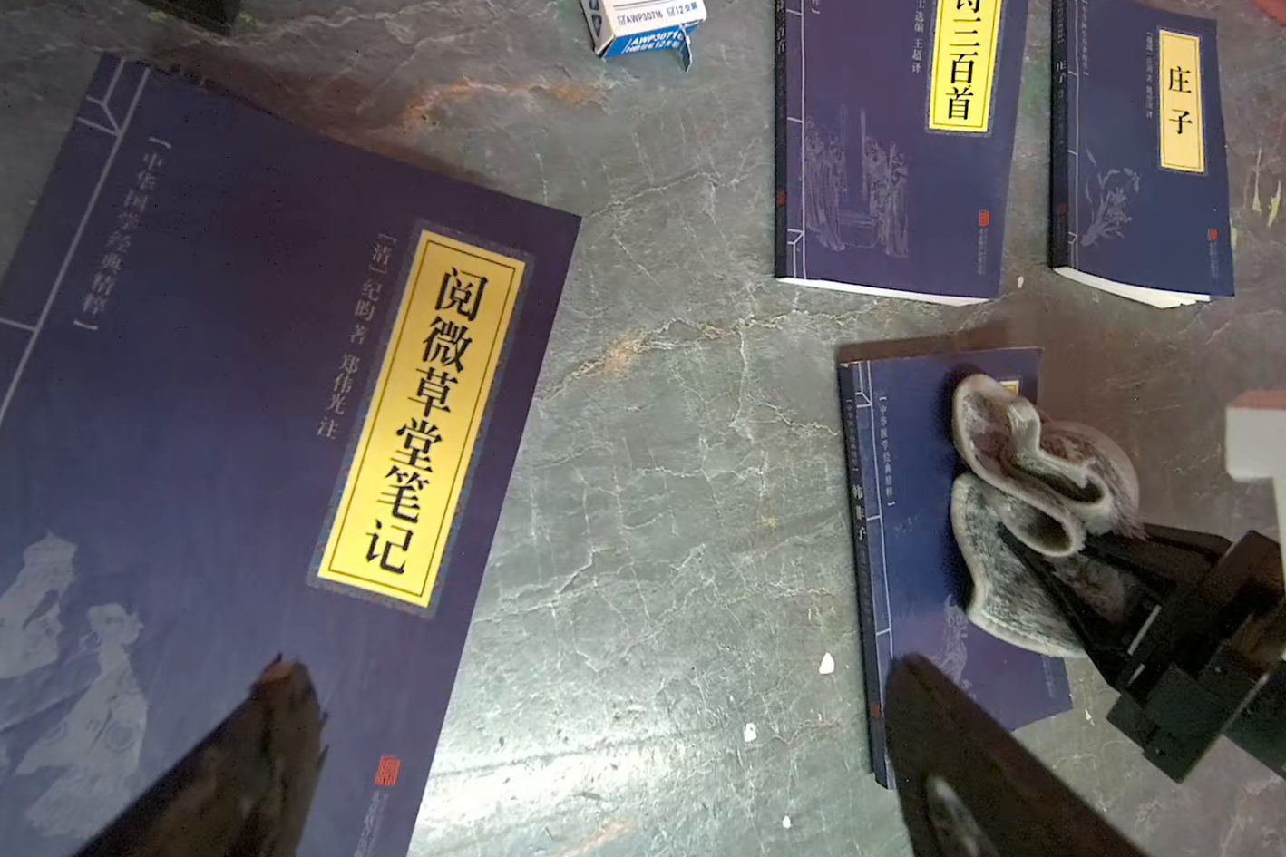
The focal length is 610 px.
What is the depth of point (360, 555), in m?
0.164
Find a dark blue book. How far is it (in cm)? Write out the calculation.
Location: (1138, 131)
Edges: (1141, 4), (1141, 301)
Apparent size = 301 − 4 = 297 px
Actual size ≈ 19.1 cm
Distance = focal length × actual size / apparent size = 610 × 19.1 / 297 = 39.2 cm
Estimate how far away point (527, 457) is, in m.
0.228
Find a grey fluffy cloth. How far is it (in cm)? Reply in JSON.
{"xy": [1054, 486], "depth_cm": 28.9}
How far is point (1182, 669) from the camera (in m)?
0.251
